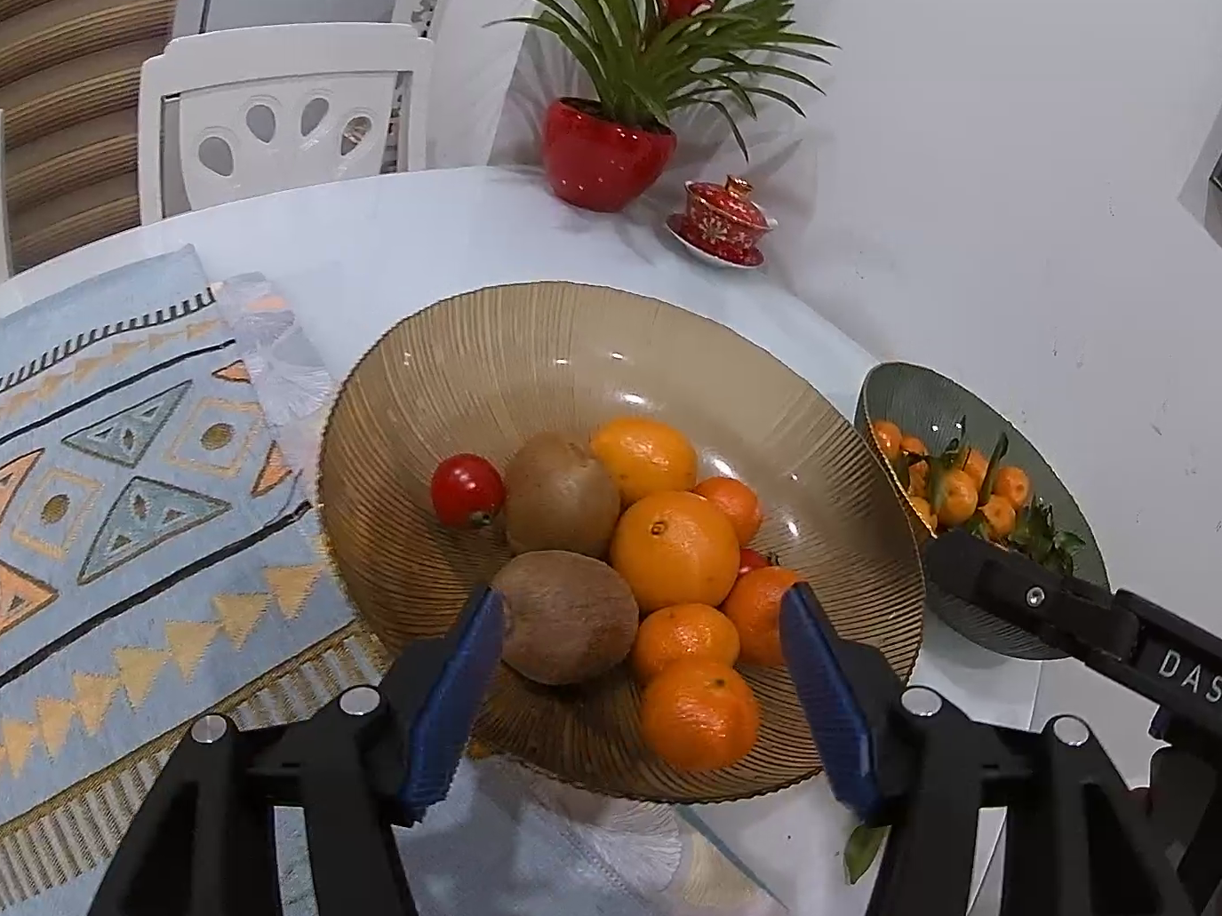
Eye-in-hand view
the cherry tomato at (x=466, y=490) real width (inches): 1.3
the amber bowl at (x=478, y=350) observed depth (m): 0.268
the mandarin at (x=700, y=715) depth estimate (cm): 16.4
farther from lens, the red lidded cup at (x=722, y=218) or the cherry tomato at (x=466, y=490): red lidded cup
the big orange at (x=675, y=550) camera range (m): 0.223
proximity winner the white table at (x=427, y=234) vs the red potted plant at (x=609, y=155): white table
